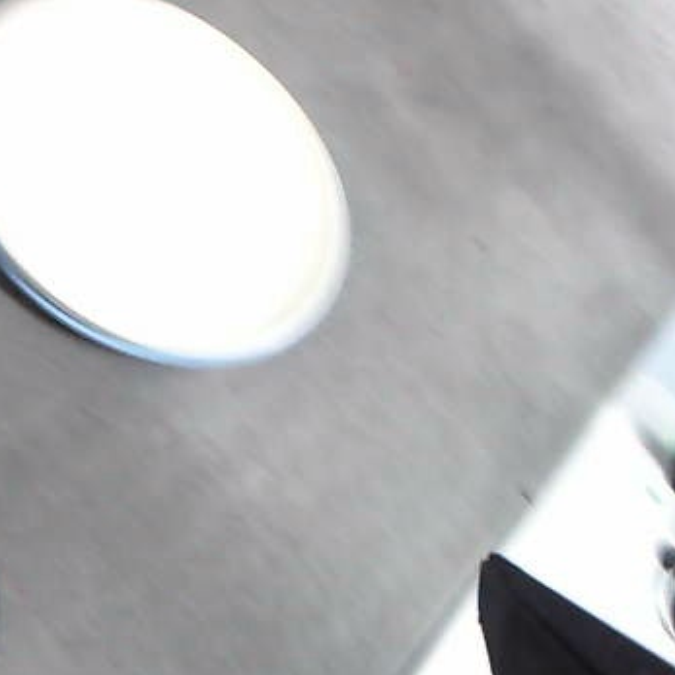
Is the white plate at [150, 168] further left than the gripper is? yes
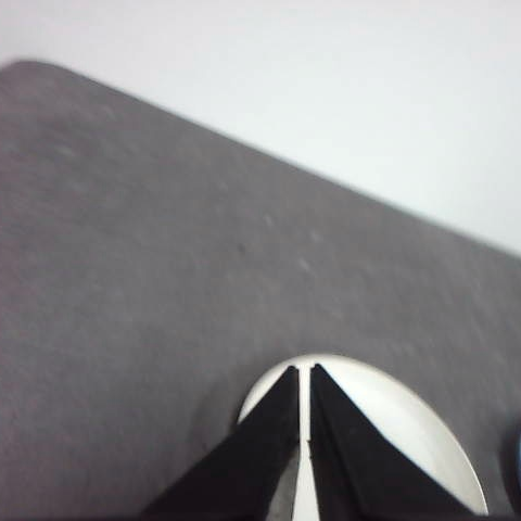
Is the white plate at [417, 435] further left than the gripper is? no
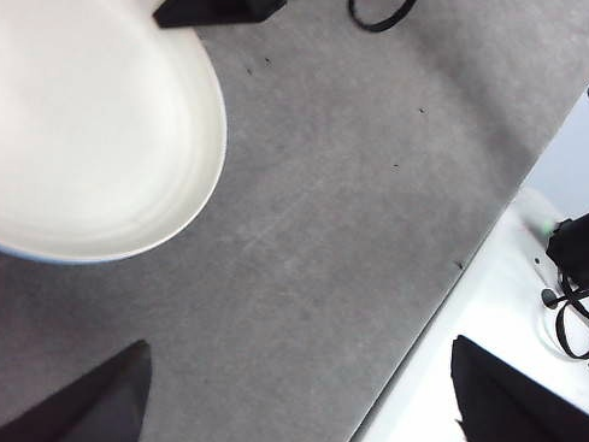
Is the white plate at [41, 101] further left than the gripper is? yes
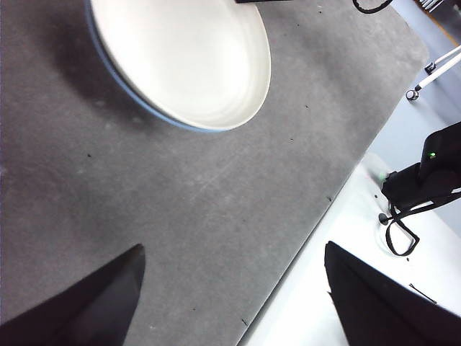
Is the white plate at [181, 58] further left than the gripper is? yes
